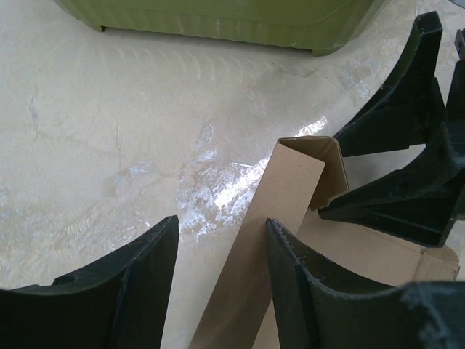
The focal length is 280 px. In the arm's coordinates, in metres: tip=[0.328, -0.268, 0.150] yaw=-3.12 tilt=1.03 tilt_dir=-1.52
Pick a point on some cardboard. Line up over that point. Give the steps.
Cardboard: pixel (304, 174)
Going straight down, the gripper lands at: (234, 227)
Error right in the image ≈ 0.045 m
Error up in the image ≈ 0.026 m
Image right, in the arm's axes = (cos(yaw), sin(yaw)) = (cos(-3.12), sin(-3.12)) = (-1.000, -0.022)
Image up, in the arm's axes = (-sin(yaw), cos(yaw)) = (0.022, -1.000)
Move = error right × image right + error up × image up = 0.045 × (-1.000, -0.022) + 0.026 × (0.022, -1.000) = (-0.044, -0.027) m
Target = tip + move = (0.328, -0.268) + (-0.044, -0.027) = (0.284, -0.295) m
Length of the move = √((-0.044)² + (-0.027)²) = 0.052 m
Lined up to begin with (within 0.02 m)? 0.052 ≥ 0.02, so no
